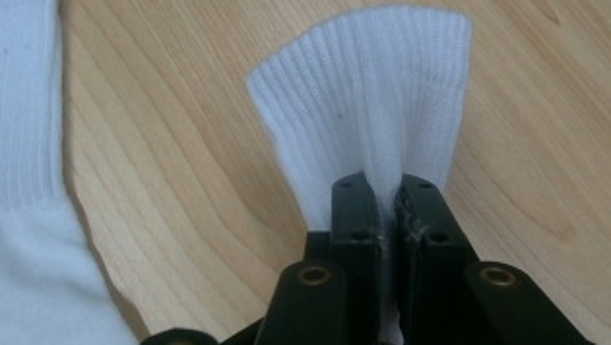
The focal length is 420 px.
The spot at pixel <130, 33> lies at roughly 0.173 m from the camera.
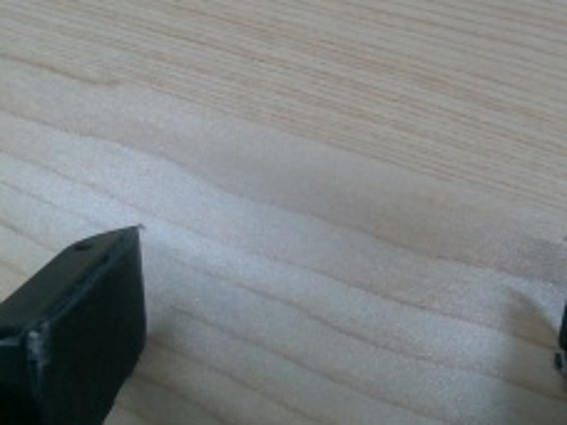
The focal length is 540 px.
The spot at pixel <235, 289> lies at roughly 0.108 m from the camera.
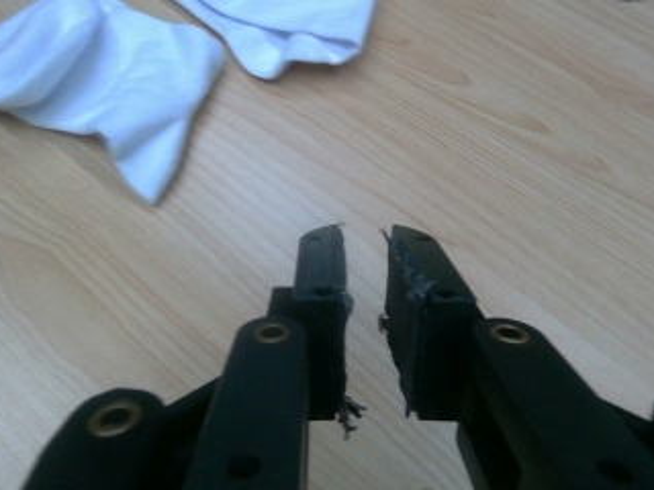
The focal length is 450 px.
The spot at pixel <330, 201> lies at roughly 0.206 m from the camera.
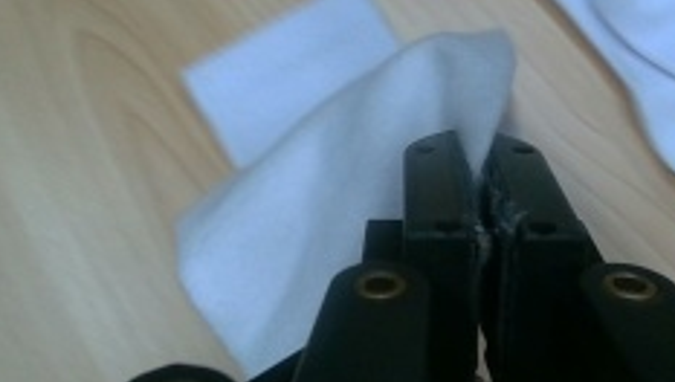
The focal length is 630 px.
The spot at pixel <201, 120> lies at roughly 0.224 m from the camera.
